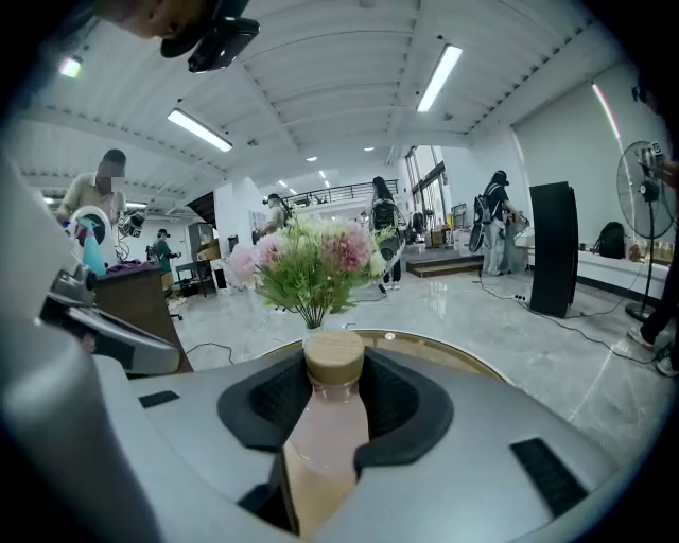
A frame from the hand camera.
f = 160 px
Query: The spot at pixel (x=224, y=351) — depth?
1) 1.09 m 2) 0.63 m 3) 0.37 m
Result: 1) 1.09 m
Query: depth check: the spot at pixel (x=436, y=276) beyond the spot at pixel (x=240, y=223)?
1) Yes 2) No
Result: 2) No
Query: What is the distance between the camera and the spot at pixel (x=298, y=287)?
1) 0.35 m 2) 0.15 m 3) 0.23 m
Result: 3) 0.23 m
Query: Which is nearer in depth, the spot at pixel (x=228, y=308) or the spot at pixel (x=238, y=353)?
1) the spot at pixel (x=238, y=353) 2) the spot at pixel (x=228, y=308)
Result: 1) the spot at pixel (x=238, y=353)
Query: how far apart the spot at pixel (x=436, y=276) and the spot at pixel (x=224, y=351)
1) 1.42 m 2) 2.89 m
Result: 2) 2.89 m
